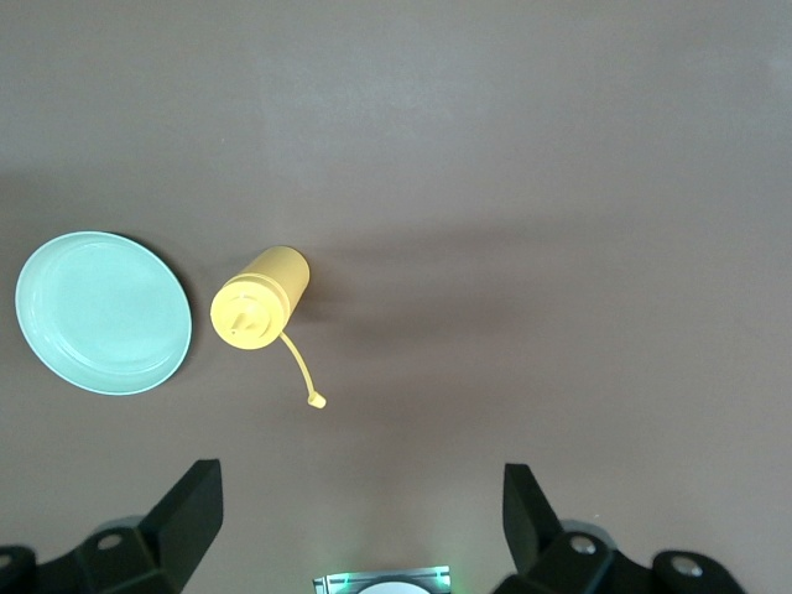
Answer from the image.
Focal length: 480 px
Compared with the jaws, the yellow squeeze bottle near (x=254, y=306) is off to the left.
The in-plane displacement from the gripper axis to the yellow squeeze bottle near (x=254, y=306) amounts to 108 millimeters left and 26 millimeters up.
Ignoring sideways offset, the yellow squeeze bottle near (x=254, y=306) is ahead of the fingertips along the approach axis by 241 millimeters.
